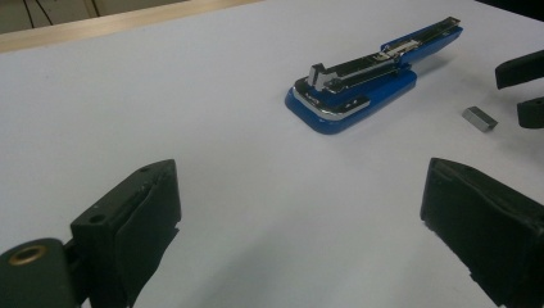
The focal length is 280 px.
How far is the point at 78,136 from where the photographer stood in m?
0.195

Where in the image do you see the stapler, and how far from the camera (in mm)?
(374, 72), 238 mm

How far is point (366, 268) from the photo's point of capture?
0.150 m

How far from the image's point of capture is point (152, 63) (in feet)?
0.865

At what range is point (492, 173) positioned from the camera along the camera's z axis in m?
0.205

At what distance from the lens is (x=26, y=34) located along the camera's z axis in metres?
0.320

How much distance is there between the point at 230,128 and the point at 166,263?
10.6 cm

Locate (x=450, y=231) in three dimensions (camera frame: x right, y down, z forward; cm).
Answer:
(5.2, 2.2, 8.0)

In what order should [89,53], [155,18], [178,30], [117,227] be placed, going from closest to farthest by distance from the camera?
[117,227] < [89,53] < [178,30] < [155,18]

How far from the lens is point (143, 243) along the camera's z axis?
7.1 centimetres

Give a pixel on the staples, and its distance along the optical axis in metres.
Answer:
(481, 118), 0.237 metres

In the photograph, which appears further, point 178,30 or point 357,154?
point 178,30

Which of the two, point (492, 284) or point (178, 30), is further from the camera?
point (178, 30)

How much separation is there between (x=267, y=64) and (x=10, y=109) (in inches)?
8.31

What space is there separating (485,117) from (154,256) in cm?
27.7

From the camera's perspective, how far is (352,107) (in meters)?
0.219

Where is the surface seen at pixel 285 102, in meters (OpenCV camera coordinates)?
(0.011, -0.044, 0.236)

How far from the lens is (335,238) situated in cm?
16.0

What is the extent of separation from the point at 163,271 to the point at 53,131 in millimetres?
137
